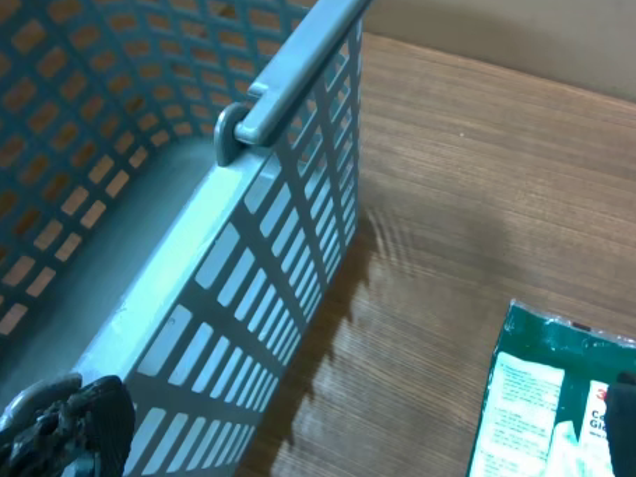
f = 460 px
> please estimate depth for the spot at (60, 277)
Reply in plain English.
Its depth is about 437mm.
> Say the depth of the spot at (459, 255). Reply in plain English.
I'd say 408mm.
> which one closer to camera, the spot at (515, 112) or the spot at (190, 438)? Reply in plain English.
That would be the spot at (190, 438).
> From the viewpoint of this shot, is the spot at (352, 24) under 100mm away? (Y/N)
N
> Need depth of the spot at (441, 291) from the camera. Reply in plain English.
About 396mm.
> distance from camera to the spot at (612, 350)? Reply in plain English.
The camera is 338mm from the spot at (612, 350).
